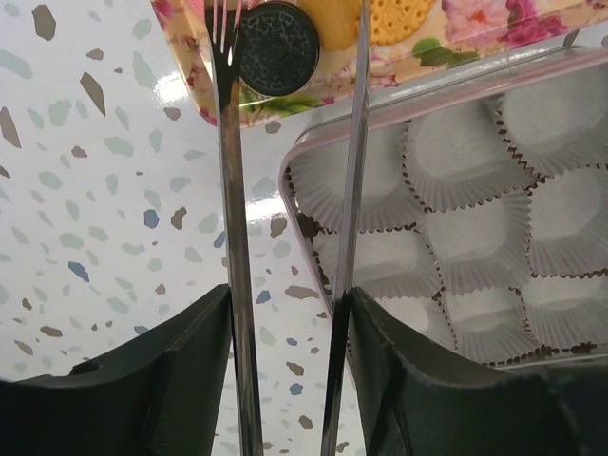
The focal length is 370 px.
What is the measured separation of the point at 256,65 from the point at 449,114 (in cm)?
11.3

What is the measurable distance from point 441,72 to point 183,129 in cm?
16.0

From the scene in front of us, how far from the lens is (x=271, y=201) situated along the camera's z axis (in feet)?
0.845

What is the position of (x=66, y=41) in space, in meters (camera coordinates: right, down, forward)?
(-0.150, -0.116, 0.225)

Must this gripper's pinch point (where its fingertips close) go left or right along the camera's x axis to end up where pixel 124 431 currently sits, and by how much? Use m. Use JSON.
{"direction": "left", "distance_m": 0.021}

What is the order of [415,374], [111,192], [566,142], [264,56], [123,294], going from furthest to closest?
[123,294], [111,192], [566,142], [264,56], [415,374]

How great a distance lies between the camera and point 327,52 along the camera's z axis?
0.682ft

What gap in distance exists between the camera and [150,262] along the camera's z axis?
11.49 inches

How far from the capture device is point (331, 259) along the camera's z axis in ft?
0.794

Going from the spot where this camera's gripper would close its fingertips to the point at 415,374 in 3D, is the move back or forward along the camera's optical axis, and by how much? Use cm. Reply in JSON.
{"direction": "back", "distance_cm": 8.4}

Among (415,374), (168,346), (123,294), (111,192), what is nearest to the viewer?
(415,374)

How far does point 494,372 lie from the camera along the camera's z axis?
0.221 feet

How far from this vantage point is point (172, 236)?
27.9 cm

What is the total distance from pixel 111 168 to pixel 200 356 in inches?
8.25

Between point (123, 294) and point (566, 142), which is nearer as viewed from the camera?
point (566, 142)

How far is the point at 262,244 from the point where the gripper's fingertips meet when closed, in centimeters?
12.9

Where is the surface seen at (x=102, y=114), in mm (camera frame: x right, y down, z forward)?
(-138, -77, 243)

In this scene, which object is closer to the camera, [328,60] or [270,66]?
[270,66]

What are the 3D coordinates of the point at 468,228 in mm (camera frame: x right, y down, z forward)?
(104, -2, 241)

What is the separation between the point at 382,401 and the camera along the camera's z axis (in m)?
0.082

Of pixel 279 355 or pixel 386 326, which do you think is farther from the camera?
pixel 279 355

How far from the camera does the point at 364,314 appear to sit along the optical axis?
109mm

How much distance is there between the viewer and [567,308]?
25.6cm

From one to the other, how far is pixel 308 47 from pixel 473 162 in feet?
0.389

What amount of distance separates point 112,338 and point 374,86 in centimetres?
30.8

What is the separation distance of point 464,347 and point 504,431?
0.240 meters

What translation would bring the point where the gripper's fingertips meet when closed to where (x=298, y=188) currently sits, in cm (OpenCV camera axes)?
(0.2, -4.9, 7.0)
